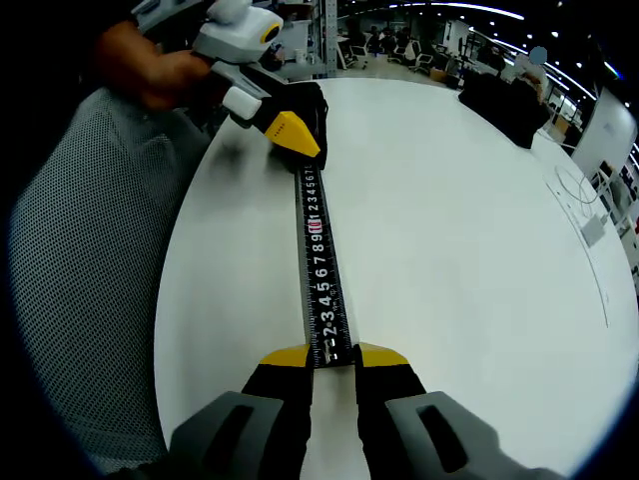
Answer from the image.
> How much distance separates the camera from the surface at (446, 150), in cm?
23.9 centimeters
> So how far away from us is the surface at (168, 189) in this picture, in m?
0.202 meters
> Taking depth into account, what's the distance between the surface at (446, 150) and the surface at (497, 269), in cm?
18.0 centimeters
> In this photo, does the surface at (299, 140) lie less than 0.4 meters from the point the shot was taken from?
yes
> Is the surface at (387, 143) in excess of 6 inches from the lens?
yes
